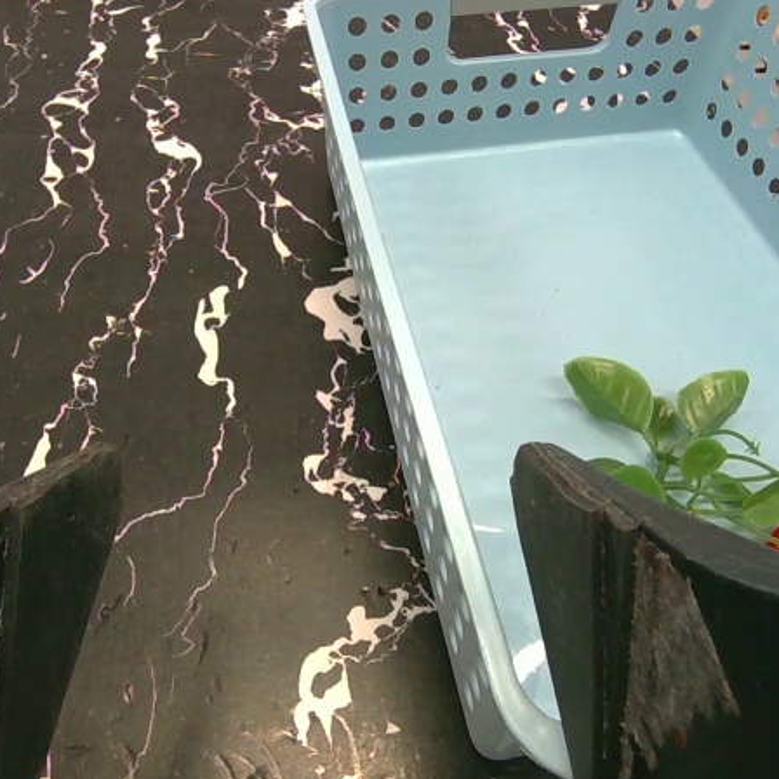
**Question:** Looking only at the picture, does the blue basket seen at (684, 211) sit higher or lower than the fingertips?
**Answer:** higher

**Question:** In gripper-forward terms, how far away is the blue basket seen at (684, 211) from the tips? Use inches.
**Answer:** 7.2 inches

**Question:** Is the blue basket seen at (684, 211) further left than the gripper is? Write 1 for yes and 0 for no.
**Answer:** 0

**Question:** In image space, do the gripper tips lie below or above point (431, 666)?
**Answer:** above

